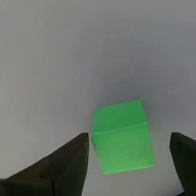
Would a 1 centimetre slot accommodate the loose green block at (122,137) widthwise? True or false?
false
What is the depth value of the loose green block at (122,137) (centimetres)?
The distance from the camera to the loose green block at (122,137) is 10.2 centimetres.
